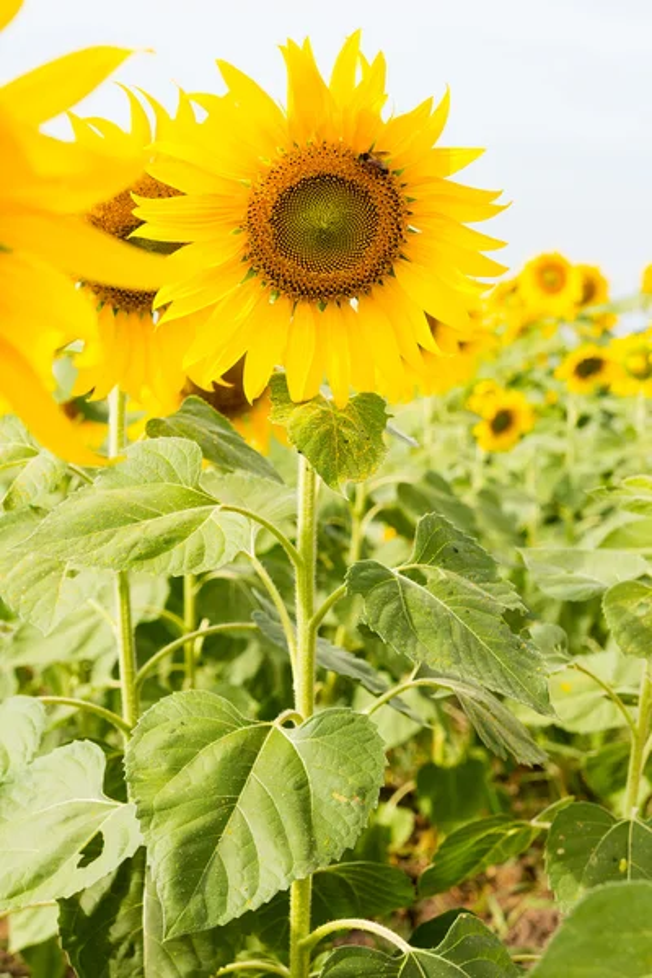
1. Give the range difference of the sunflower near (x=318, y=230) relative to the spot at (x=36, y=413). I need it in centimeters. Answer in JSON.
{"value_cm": 36.2}
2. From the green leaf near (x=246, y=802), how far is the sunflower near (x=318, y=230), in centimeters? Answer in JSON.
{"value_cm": 35.7}
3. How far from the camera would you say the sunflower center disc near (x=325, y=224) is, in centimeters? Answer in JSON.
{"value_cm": 104.9}
